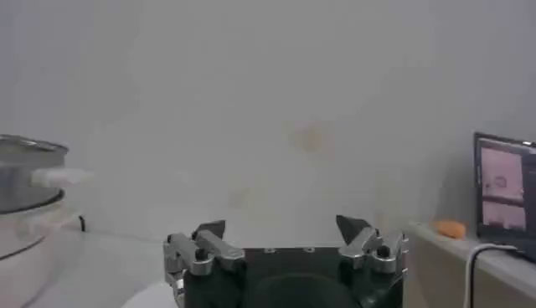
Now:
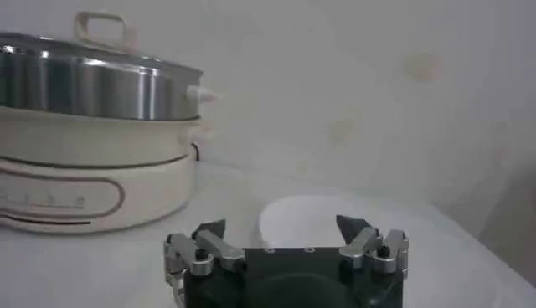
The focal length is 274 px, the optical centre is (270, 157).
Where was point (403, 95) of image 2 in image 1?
[294, 165]
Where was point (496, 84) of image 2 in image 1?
[370, 157]
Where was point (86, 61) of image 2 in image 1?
out of view
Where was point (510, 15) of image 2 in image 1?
[374, 102]
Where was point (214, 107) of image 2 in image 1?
[106, 173]
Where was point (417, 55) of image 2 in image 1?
[304, 130]
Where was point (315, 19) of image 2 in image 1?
[211, 92]
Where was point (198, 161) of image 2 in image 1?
[83, 231]
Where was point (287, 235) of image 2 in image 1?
out of view
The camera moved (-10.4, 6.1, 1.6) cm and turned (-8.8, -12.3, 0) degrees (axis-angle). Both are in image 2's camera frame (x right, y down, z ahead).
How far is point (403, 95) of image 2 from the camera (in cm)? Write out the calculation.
Same point in image 1: (294, 165)
Lens distortion: small
Corrected for the turn = (294, 165) rotated by (8.8, 12.3, 0) degrees = (356, 122)
Shift in x = 356 - 403 = -47 px
Pixels from centre = 356 - 270 = 86 px
Depth = (focal length * move right - pixels from centre * move ahead) / shift = (274 * (-10.4) - 86 * 1.6) / (-47) = (-2849.6 - 137.6) / (-47) = -2987.2 / (-47) = 63.6 cm
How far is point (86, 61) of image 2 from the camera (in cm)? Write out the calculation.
Same point in image 1: out of view, so can't triangulate
Depth by eye: about 28.4 cm
